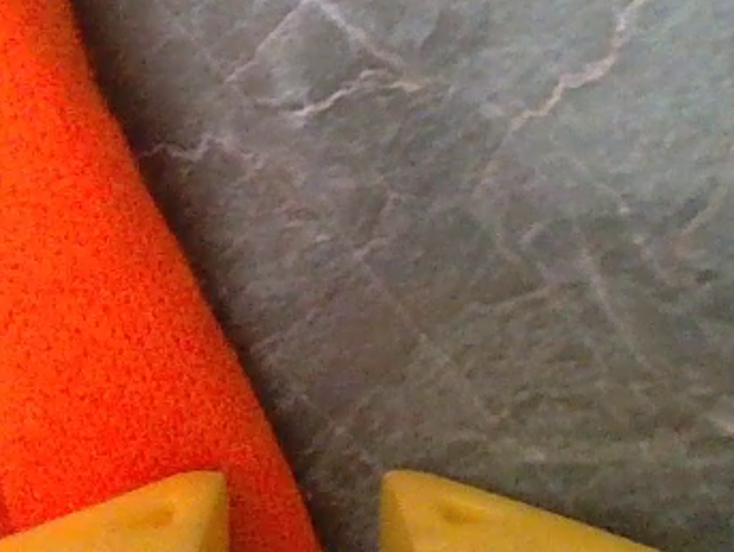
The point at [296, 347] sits 9.6 cm from the camera.
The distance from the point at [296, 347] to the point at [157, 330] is 1.6 cm.
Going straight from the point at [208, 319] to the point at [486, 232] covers 3.7 cm.
